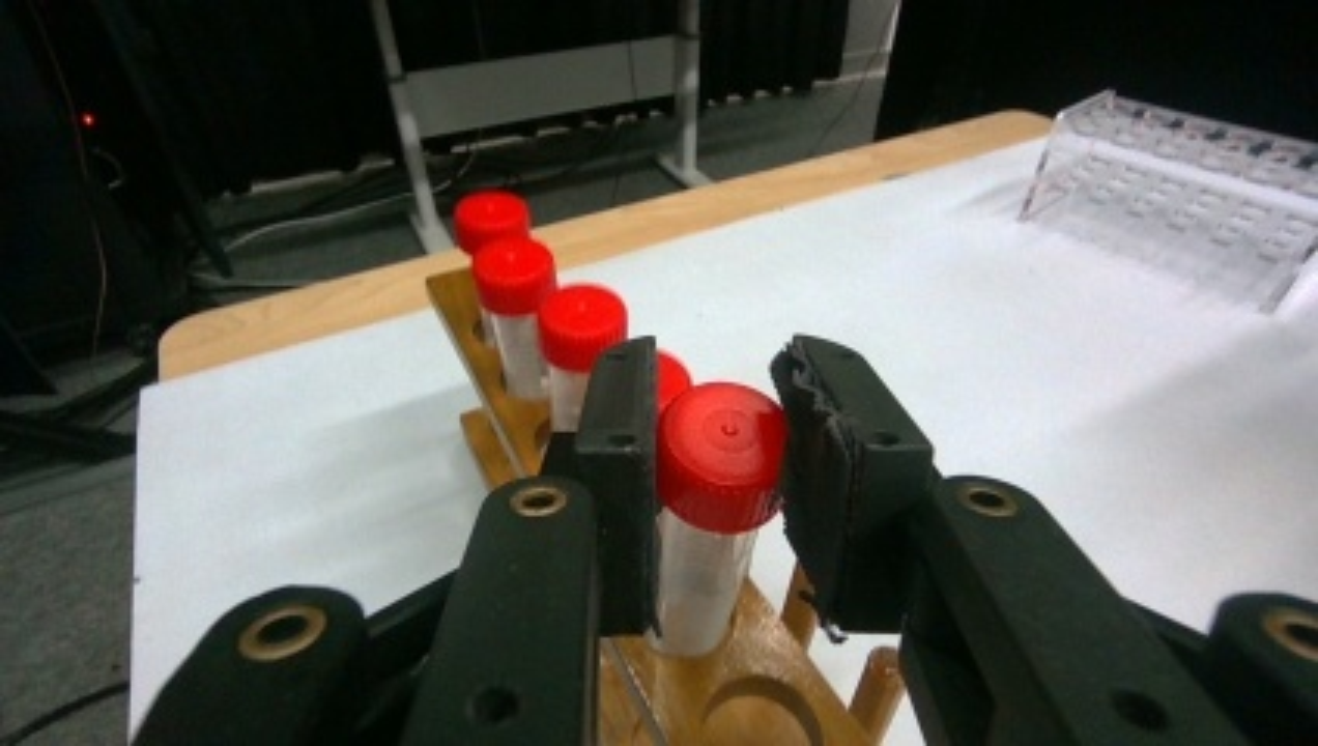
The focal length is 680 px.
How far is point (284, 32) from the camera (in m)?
1.747
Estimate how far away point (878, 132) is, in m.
1.601
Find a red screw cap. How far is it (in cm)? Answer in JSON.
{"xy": [514, 275], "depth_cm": 16.4}
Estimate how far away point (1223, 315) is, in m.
0.387
